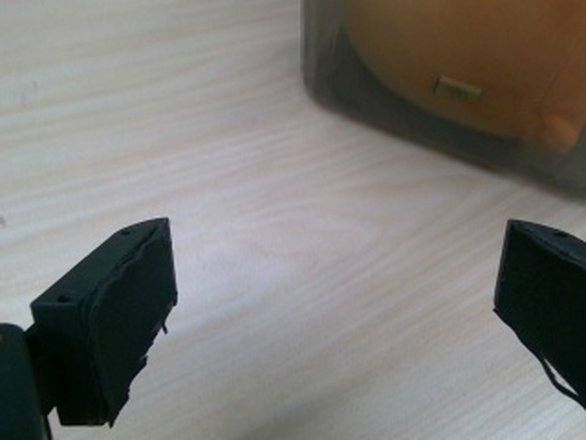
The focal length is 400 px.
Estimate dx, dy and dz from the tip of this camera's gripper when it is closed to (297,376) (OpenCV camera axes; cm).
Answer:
(-1.0, 5.0, 3.2)

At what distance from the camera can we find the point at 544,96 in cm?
16.4

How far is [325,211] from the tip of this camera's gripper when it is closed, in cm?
7.2

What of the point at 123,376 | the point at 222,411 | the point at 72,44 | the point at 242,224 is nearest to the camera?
the point at 123,376

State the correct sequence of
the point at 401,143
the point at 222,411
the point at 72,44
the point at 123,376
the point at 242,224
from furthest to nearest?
the point at 72,44
the point at 401,143
the point at 242,224
the point at 222,411
the point at 123,376

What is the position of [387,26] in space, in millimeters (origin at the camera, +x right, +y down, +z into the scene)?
(41, -85, 173)

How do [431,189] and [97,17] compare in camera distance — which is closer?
[431,189]

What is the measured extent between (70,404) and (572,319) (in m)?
0.087

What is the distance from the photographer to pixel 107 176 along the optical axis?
187 mm

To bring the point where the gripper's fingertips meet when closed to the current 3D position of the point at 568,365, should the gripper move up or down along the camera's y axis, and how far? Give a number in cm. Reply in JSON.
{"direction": "down", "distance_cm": 1.9}

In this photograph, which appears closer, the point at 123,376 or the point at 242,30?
the point at 123,376

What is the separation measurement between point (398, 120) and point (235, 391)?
0.161 m

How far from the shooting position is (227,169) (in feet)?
0.635

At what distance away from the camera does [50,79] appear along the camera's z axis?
219 millimetres

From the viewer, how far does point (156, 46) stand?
0.241 metres

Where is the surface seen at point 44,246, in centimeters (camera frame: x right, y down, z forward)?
(-10.3, 1.1, 16.6)

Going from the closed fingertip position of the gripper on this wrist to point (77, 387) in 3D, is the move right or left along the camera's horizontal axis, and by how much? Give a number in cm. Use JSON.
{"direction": "left", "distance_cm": 4.6}

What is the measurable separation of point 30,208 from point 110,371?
0.142 meters

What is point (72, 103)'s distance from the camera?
0.211 m

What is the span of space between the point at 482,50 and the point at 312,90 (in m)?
0.095

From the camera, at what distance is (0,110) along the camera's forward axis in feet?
0.672

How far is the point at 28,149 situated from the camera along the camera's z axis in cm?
19.2

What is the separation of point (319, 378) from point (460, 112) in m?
0.138

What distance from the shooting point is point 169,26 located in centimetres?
25.2

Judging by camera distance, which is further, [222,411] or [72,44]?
[72,44]

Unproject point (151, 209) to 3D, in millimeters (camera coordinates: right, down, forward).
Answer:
(-63, -5, 179)

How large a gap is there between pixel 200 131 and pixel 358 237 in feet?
0.320
